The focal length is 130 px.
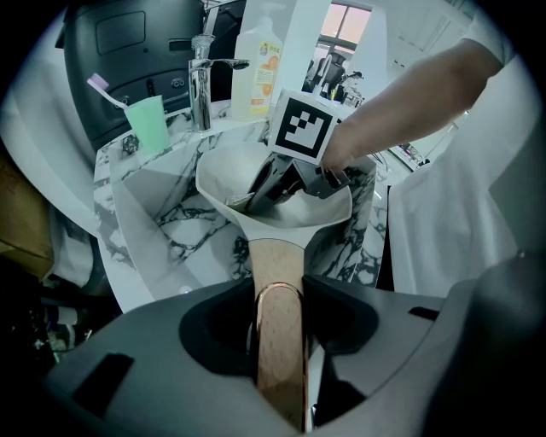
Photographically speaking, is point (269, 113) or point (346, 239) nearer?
point (346, 239)

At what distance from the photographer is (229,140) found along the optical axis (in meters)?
0.284

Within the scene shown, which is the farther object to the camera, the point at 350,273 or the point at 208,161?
the point at 208,161

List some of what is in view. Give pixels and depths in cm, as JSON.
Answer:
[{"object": "sink", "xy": [170, 230], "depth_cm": 24.2}, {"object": "probably weighty pan", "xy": [229, 175], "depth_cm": 30.7}, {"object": "stiff wooden handle", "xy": [277, 255], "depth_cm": 10.8}]

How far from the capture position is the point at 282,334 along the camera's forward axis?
0.200 feet

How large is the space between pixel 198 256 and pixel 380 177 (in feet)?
1.282

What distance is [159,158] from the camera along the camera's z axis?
0.177 m

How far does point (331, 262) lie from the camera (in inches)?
6.08

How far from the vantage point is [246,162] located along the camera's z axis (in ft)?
1.096

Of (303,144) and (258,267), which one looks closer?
(258,267)

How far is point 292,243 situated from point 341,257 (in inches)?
2.63

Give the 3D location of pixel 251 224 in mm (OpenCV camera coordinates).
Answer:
(-24, 10, 137)

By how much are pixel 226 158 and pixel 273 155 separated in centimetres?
15.3

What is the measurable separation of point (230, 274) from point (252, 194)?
15.5 centimetres

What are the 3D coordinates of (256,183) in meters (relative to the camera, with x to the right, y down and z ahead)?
(-0.033, -0.062, 0.236)

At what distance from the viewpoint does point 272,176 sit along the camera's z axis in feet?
0.580

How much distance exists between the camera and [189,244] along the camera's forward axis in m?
0.237

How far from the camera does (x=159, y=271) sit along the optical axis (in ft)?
0.630
